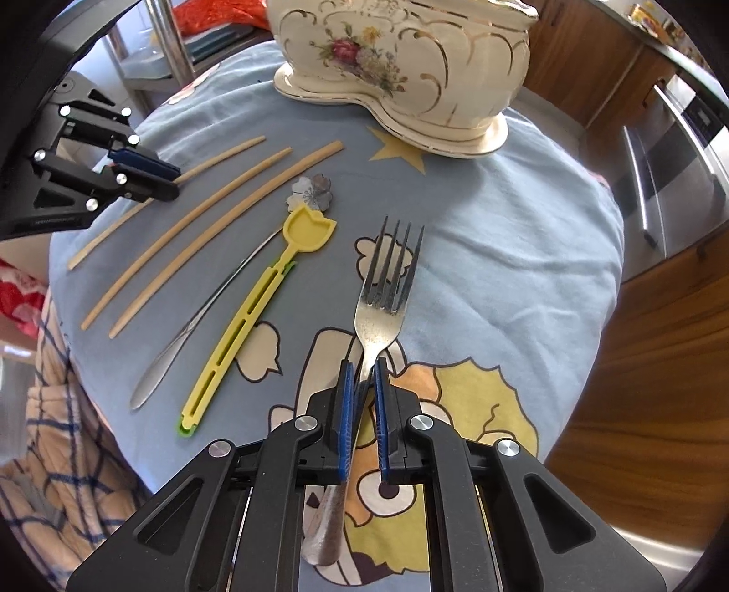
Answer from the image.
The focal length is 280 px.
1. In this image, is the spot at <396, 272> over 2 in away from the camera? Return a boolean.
true
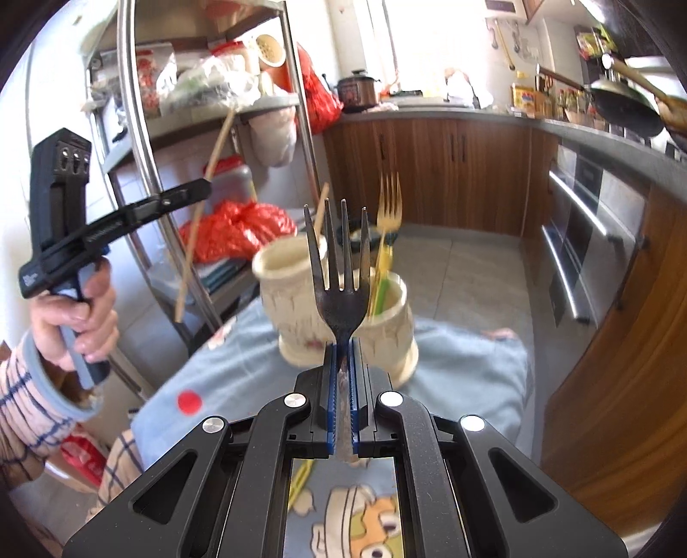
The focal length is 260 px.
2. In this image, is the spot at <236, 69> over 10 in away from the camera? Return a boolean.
true
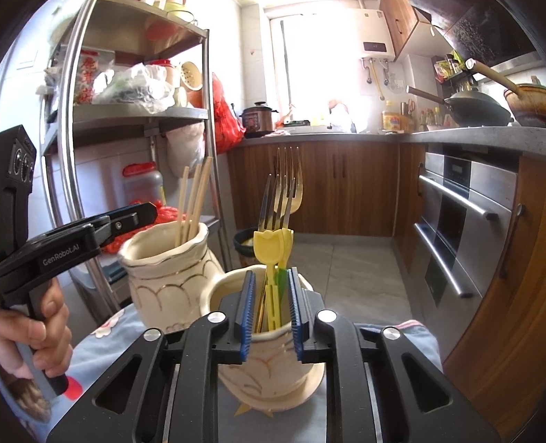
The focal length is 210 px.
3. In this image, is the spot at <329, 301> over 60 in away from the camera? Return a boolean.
false
